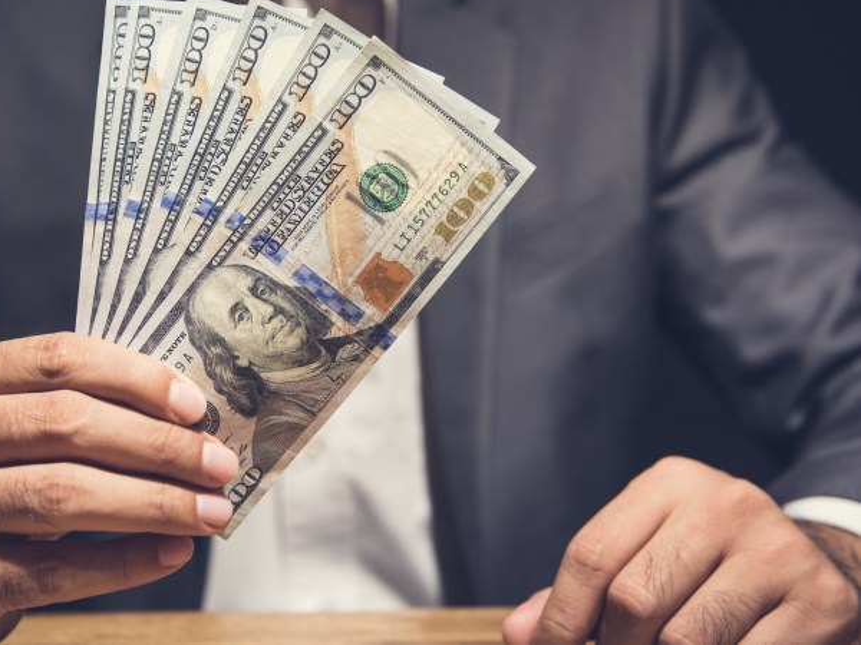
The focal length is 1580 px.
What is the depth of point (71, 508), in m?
0.471
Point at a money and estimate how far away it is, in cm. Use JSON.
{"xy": [316, 238], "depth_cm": 50.5}
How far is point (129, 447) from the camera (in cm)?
47.0
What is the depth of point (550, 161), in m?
0.754
